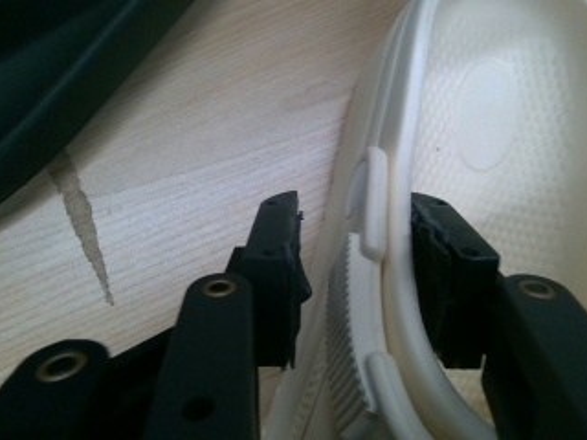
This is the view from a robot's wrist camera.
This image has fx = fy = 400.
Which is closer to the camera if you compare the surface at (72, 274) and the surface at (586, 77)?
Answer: The surface at (586, 77) is the nearer one.
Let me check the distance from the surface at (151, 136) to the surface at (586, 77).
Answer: Close to 0.153 m.
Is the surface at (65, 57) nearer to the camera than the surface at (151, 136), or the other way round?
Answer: That's the surface at (65, 57).
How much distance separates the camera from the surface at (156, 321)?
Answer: The camera is 0.148 m from the surface at (156, 321).
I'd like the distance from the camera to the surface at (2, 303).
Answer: Roughly 0.145 m.
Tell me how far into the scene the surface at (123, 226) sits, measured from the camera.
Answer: The camera is 0.151 m from the surface at (123, 226).
